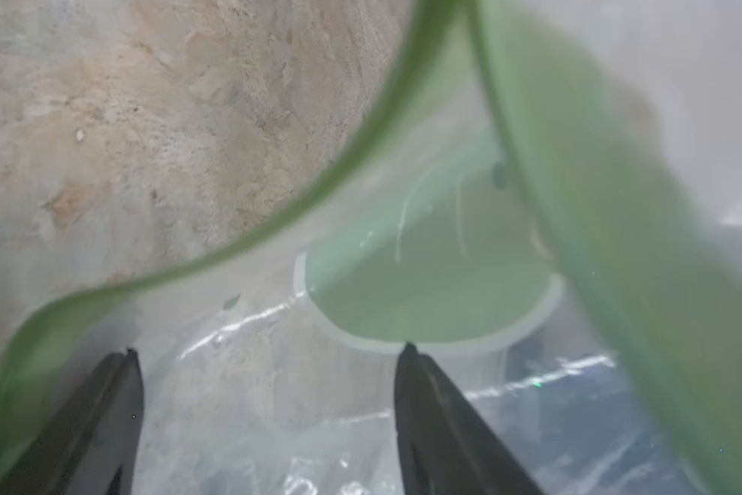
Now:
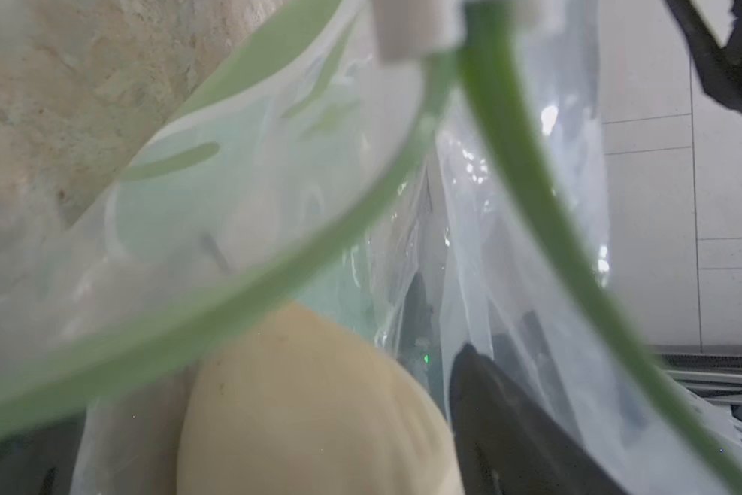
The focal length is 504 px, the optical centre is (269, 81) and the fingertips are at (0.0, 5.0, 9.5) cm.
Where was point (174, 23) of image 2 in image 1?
[270, 18]
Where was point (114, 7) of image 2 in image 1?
[210, 3]
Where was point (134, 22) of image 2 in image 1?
[229, 17]
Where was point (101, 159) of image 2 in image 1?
[194, 158]
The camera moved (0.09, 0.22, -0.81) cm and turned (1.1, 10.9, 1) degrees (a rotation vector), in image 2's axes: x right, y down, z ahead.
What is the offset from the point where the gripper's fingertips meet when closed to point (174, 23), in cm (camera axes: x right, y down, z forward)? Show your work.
In image 1: (270, 18)
Lens distortion: small
With the camera's turn undone = (270, 18) rotated by (-1.1, -10.9, -1) degrees = (172, 28)
Shift in y = 28 - 23 = 5 px, too small to triangulate
Depth by eye ≈ 15.1 cm
Right of the camera = (x - centre x) × depth / focal length = (174 - 269) × 15.1 / 504 = -2.8 cm
Down from the camera = (y - centre y) × depth / focal length = (23 - 81) × 15.1 / 504 = -1.7 cm
Offset = (right, down, depth) - fingertips = (-2.8, -1.7, 15.1) - (0.0, 5.0, 9.5) = (-2.8, -6.7, 5.6) cm
Between the fingers? no
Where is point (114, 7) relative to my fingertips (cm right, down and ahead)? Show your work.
In image 1: (210, 3)
Lens distortion: small
With the camera's turn undone = (210, 3) rotated by (-1.1, -10.9, -1) degrees = (108, 12)
Shift in x = 108 - 114 = -6 px, too small to triangulate
Depth by eye ≈ 12.7 cm
Right of the camera ≈ -3.9 cm
Down from the camera ≈ -1.7 cm
Offset = (right, down, depth) - fingertips = (-3.9, -1.7, 12.7) - (0.0, 5.0, 9.5) = (-3.9, -6.7, 3.2) cm
Between the fingers? no
